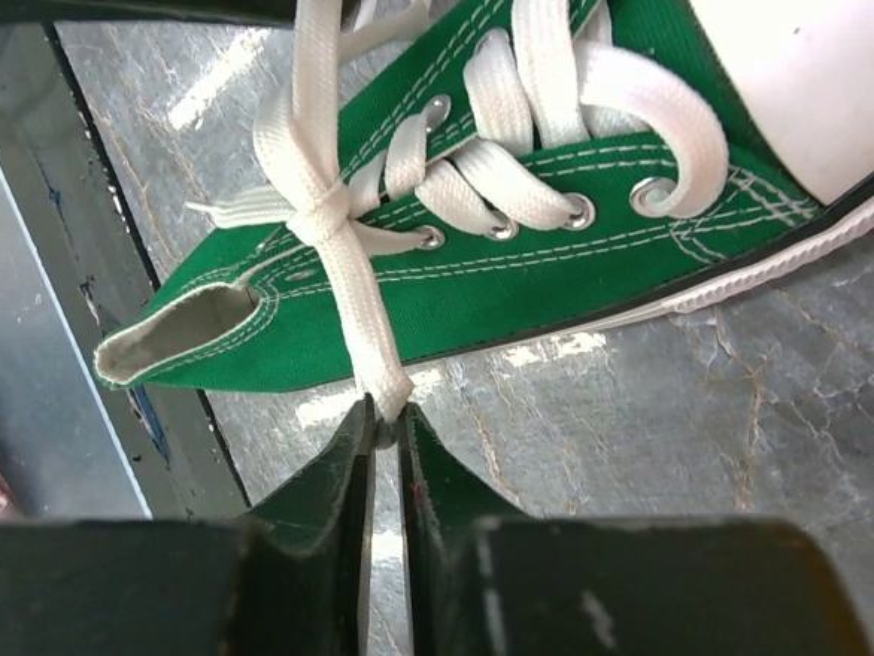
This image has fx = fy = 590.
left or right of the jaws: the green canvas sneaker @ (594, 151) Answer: right
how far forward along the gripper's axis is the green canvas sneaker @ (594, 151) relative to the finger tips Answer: 1.9 centimetres
